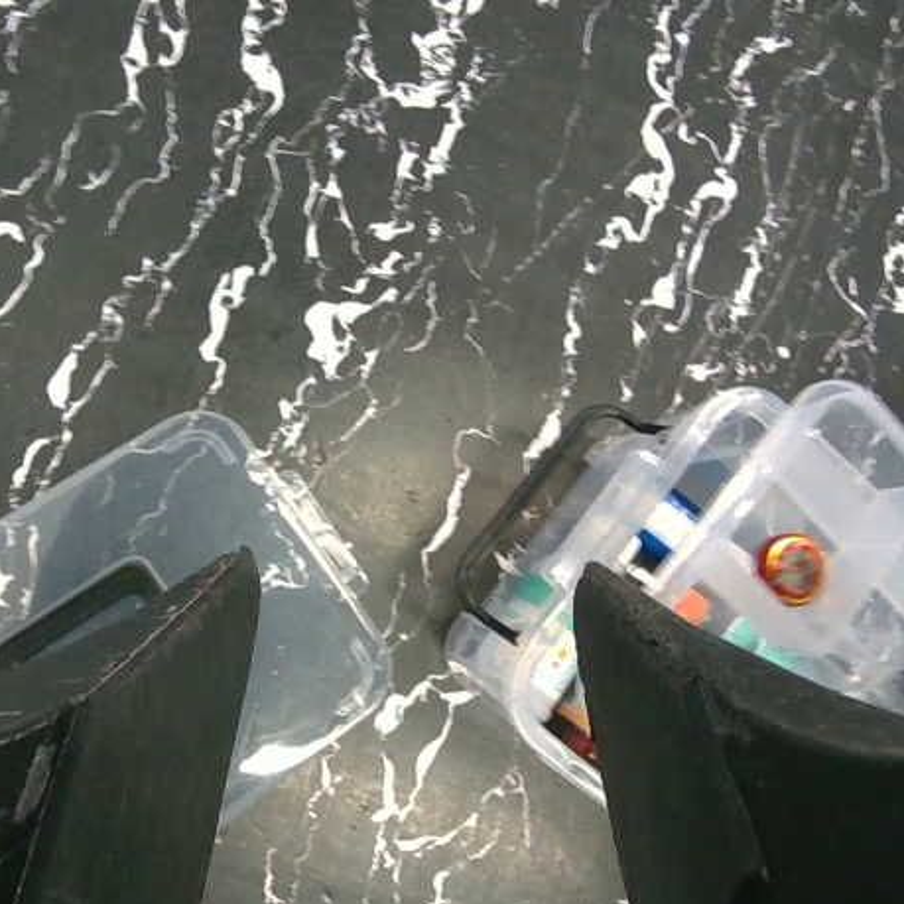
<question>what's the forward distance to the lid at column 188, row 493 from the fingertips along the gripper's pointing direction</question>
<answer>It's 0.15 m.</answer>
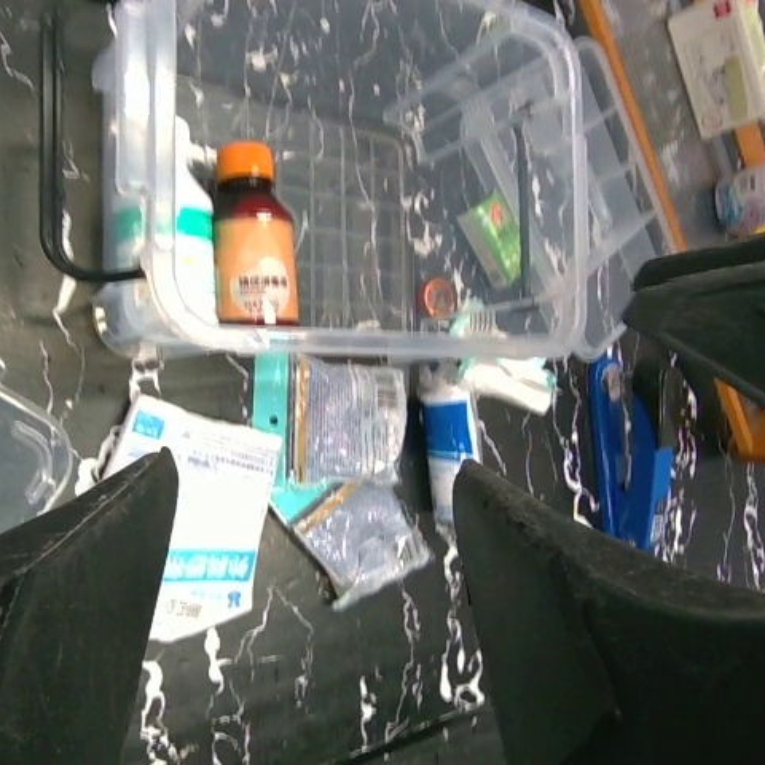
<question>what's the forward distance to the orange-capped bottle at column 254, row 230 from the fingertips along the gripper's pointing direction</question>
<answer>It's 0.17 m.</answer>
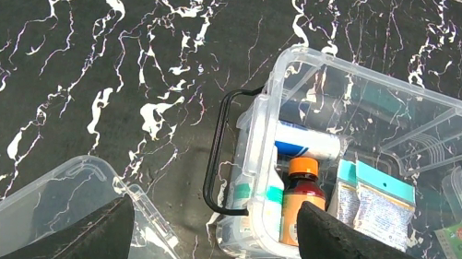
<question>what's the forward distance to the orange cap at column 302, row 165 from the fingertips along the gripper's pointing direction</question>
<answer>It's 0.15 m.</answer>
